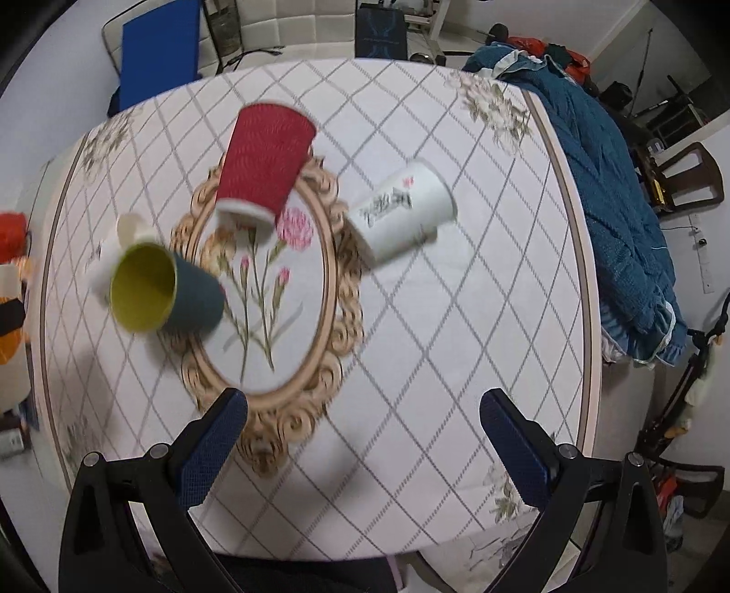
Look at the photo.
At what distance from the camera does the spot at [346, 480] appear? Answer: around 0.25 meters
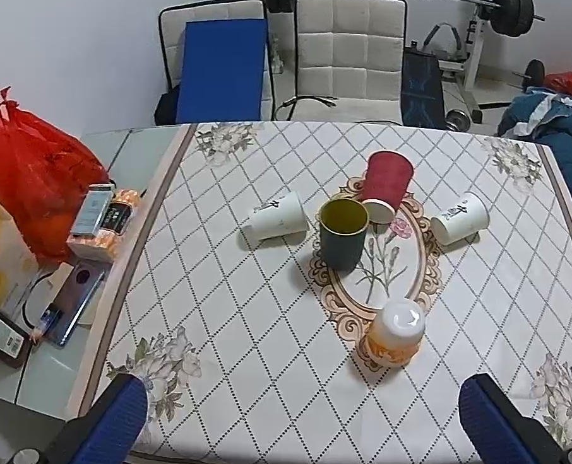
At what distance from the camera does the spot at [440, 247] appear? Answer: around 0.62 meters
